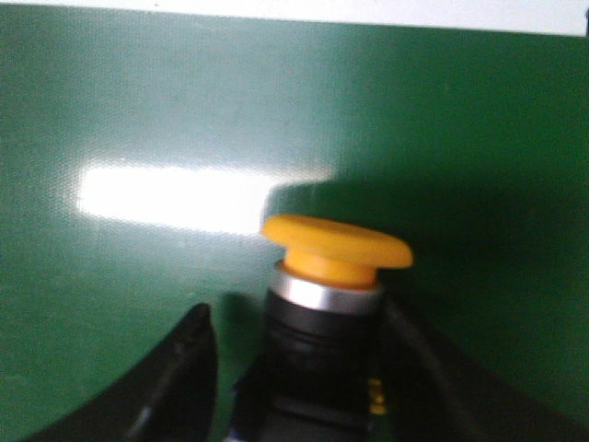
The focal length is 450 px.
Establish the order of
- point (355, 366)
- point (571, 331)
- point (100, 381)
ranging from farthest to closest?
point (571, 331)
point (355, 366)
point (100, 381)

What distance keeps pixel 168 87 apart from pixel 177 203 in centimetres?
3.5

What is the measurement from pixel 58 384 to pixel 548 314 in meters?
0.145

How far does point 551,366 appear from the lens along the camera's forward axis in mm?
128

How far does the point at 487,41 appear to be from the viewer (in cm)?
13.0

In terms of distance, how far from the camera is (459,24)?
0.133m

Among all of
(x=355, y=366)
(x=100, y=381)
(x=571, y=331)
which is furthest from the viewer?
(x=571, y=331)

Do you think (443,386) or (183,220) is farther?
(183,220)

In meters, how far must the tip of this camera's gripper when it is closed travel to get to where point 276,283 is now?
0.018

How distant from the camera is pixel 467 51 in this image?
0.130 metres

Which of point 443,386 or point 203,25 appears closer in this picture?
point 443,386

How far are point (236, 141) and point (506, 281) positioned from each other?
8.7cm

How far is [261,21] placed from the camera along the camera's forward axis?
0.135m

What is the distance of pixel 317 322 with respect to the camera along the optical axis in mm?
101

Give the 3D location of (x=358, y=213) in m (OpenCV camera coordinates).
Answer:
(0.019, 0.001, 0.132)

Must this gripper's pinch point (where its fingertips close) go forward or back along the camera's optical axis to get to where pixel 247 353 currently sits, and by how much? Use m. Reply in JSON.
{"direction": "forward", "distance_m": 0.018}

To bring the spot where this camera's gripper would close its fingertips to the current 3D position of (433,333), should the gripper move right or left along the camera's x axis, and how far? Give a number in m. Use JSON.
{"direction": "right", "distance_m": 0.026}

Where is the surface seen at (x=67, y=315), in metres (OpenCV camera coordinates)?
(-0.068, 0.032, 0.139)

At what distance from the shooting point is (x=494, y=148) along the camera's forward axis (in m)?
0.129

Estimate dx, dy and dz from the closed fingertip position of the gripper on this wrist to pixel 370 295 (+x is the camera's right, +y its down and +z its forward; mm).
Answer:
(15, -12, -12)

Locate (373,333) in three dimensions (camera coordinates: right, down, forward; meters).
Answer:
(0.020, 0.030, 0.109)

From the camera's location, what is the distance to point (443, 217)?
0.427 ft

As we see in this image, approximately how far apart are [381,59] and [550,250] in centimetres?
7.2

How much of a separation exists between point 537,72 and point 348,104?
53 millimetres

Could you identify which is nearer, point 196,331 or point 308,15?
point 196,331

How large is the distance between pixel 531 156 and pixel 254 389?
97 mm

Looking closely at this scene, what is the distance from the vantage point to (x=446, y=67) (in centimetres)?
13.0
